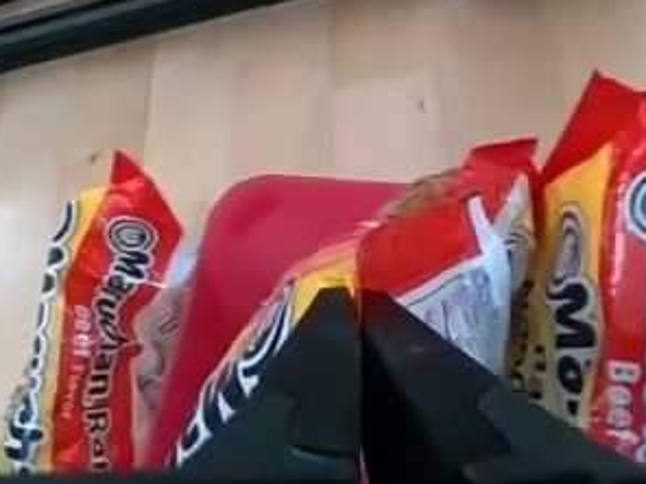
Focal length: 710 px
From where this photo was taken, how far away is the surface at x=99, y=62 (centimetres)?
=> I'd estimate 37.3 cm.
Is the surface at x=511, y=476 farther from the camera than the surface at x=260, y=236, or is it the other way around?
=> The more distant is the surface at x=260, y=236.
What's the depth of the surface at x=465, y=121 in this frame (centimetres)?
=> Depth: 29.0 cm.
